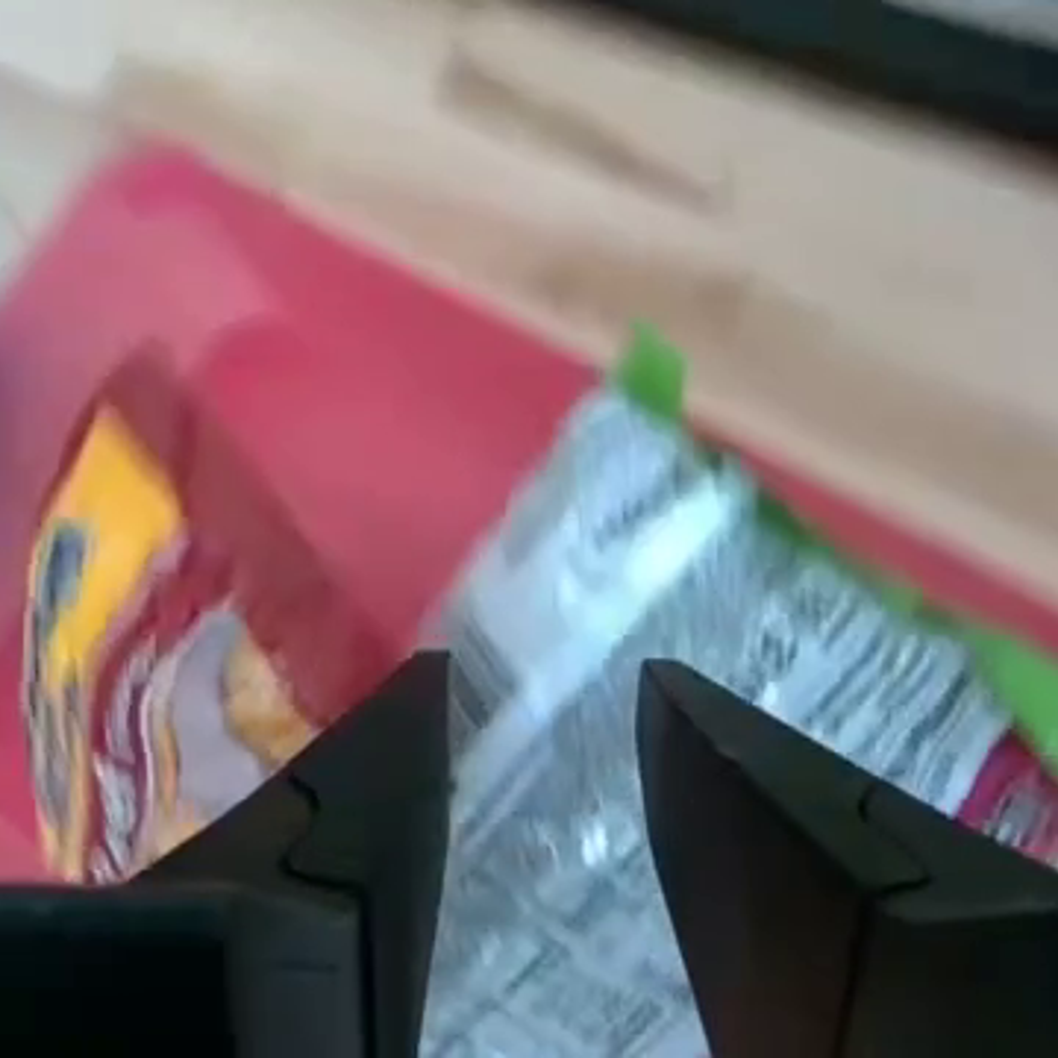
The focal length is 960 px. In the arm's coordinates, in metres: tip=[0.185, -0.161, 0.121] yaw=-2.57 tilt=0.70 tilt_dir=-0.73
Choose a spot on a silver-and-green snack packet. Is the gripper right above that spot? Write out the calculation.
Silver-and-green snack packet: pixel (697, 636)
Where the gripper would land: (592, 740)
Gap right in the picture ≈ 0.018 m
Gap up in the picture ≈ 0.015 m
Picture right, in the arm's axes = (cos(yaw), sin(yaw)) = (cos(-2.57), sin(-2.57)) = (-0.841, -0.541)
Picture up, in the arm's axes = (-sin(yaw), cos(yaw)) = (0.541, -0.841)
Move = gap right × picture right + gap up × picture up = 0.018 × (-0.841, -0.541) + 0.015 × (0.541, -0.841) = (-0.007, -0.022) m
New position = tip + move = (0.185, -0.161) + (-0.007, -0.022) = (0.178, -0.183) m
Length of the move = √((-0.007)² + (-0.022)²) = 0.023 m
Lined up (within 0.02 m)? 0.023 ≥ 0.02, so no
